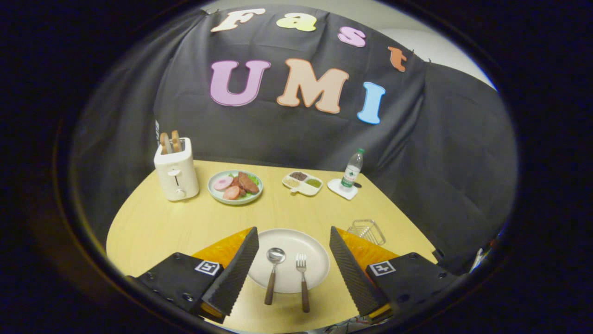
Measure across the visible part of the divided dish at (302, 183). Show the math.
True span: about 16.4 cm
Edge pixels: (284, 177), (320, 190)
Span in the image = sqrt((320 - 284)^2 + (190 - 177)^2) = 38 px
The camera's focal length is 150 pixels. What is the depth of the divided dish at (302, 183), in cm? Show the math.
Distance = focal length * true span / span in the image = 150 * 16.4 / 38 = 64.7 cm
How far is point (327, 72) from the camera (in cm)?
63.8
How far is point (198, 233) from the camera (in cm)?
29.8
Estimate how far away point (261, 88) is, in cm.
63.2
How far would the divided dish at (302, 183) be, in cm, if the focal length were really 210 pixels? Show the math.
Distance = focal length * true span / span in the image = 210 * 16.4 / 38 = 90.6 cm
